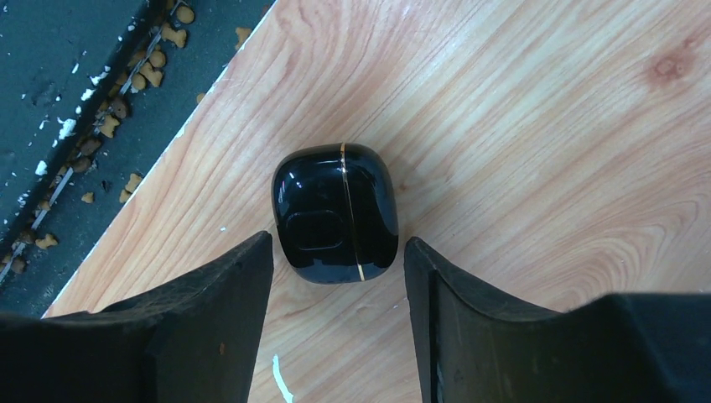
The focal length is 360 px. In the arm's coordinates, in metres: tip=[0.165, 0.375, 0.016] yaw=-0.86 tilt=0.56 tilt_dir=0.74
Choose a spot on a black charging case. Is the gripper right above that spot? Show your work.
Black charging case: pixel (332, 188)
Spot straight below the gripper: (337, 243)
Error right in the image ≈ 0.001 m
Error up in the image ≈ 0.030 m
Image right, in the arm's axes = (cos(yaw), sin(yaw)) = (cos(-0.86), sin(-0.86)) = (0.652, -0.758)
Image up, in the arm's axes = (-sin(yaw), cos(yaw)) = (0.758, 0.652)
Move = error right × image right + error up × image up = 0.001 × (0.652, -0.758) + 0.030 × (0.758, 0.652) = (0.023, 0.019) m
Goal = tip + move = (0.165, 0.375) + (0.023, 0.019) = (0.188, 0.394) m
Length of the move = √(0.023² + 0.019²) = 0.030 m
Lined up (within 0.02 m)? 0.030 ≥ 0.02, so no
